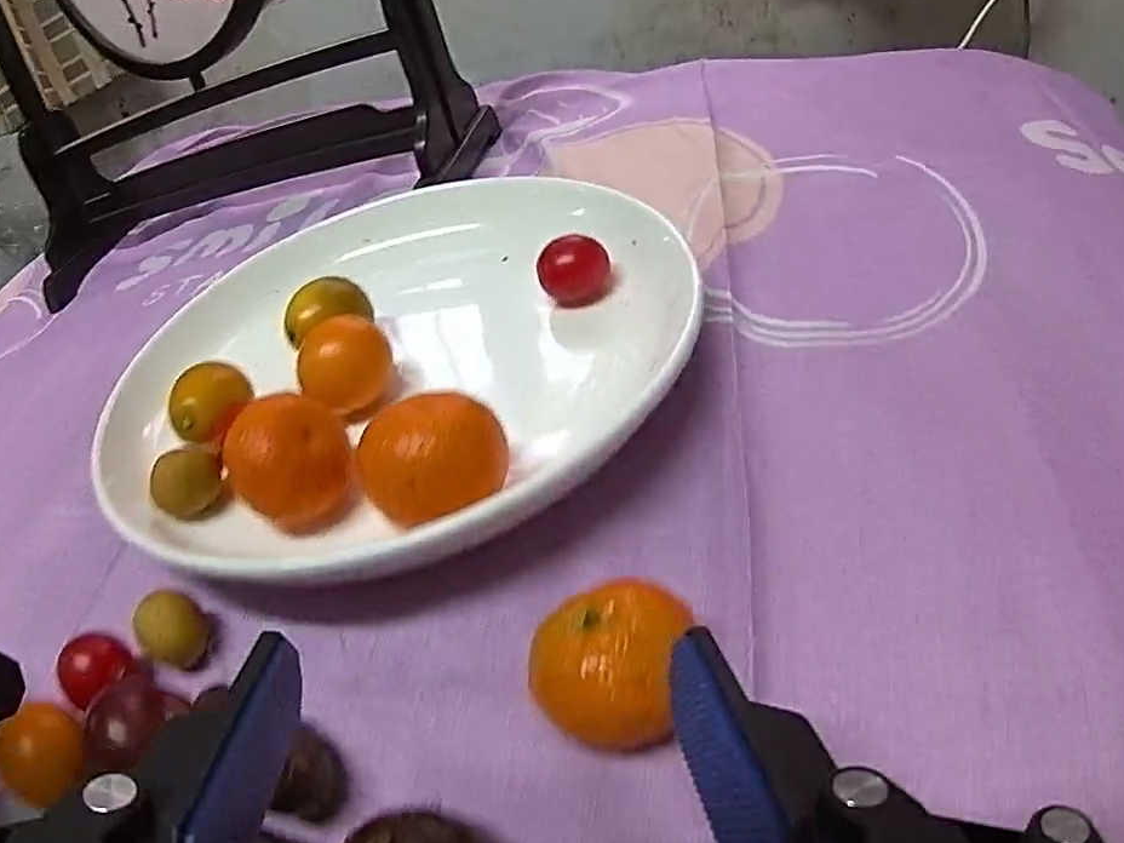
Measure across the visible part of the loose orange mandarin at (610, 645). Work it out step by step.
Real size ≈ 4.1 cm
Opposite edges: (589, 746), (624, 579)
Apparent size = √((624 - 589)² + (746 - 579)²) = 171 px
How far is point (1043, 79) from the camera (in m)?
0.359
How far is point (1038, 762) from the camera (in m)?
0.127
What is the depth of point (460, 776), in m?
0.179
